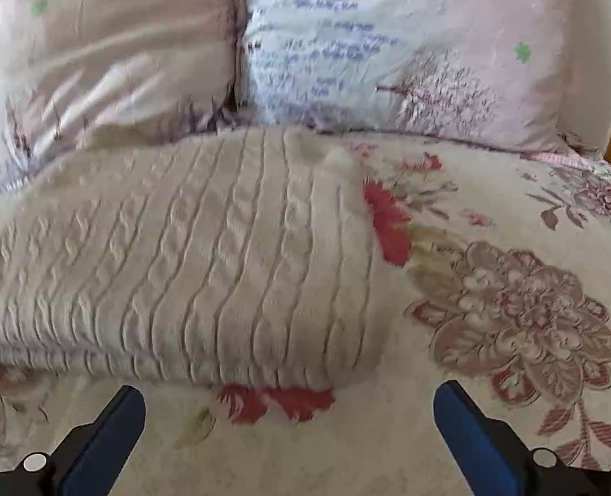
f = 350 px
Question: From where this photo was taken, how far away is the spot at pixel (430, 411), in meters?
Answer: The depth of the spot at pixel (430, 411) is 0.14 meters.

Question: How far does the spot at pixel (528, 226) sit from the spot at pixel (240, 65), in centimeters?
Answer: The 3D distance between the spot at pixel (240, 65) and the spot at pixel (528, 226) comes to 33 centimeters.

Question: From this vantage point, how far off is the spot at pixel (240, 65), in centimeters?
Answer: The distance from the camera to the spot at pixel (240, 65) is 34 centimeters.

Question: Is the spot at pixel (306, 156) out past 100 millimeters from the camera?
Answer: yes

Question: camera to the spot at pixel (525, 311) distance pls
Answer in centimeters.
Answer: The spot at pixel (525, 311) is at a depth of 18 centimeters.

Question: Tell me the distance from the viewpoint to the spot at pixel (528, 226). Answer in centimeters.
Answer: Measured from the camera, the spot at pixel (528, 226) is 25 centimeters away.

